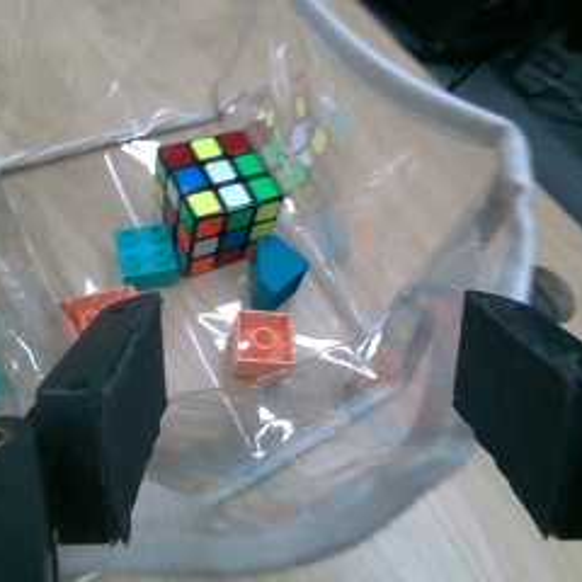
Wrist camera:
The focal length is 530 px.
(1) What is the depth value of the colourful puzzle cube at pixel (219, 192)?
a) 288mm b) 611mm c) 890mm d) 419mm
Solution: a
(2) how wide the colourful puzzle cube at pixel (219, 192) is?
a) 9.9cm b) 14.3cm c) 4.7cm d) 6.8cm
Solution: d
